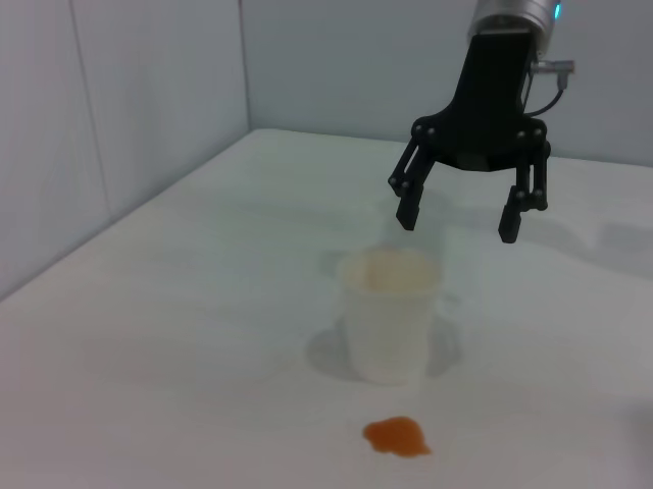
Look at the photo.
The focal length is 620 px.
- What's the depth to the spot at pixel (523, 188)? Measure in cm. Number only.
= 42.7
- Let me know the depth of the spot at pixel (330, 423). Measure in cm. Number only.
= 41.0
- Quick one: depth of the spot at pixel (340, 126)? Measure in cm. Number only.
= 96.7
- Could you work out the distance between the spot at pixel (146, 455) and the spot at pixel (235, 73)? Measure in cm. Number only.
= 67.4
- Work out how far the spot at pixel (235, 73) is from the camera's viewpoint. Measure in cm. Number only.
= 93.4
